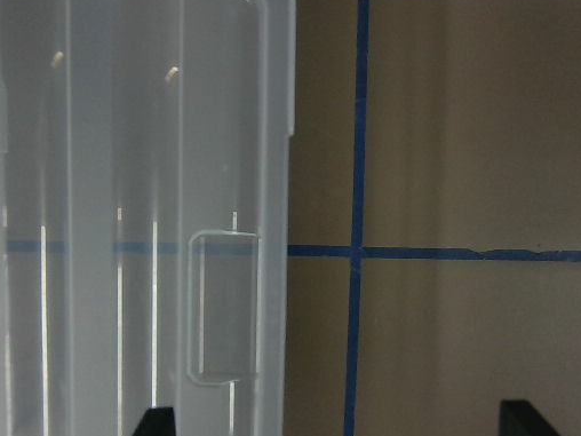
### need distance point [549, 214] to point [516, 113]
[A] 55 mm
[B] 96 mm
B

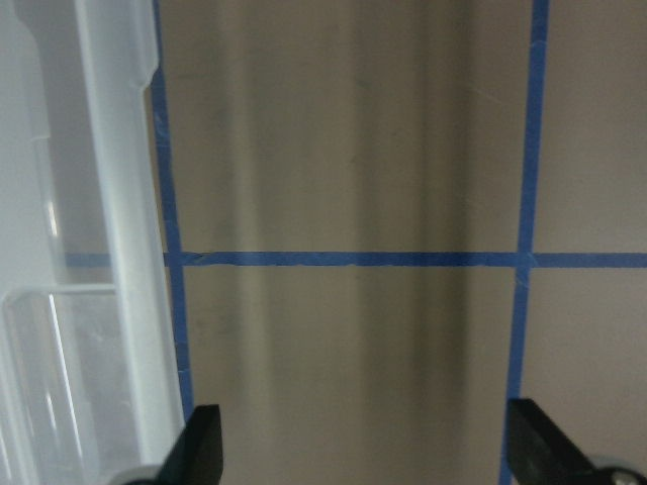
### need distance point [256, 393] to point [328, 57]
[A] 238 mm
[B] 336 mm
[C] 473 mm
A

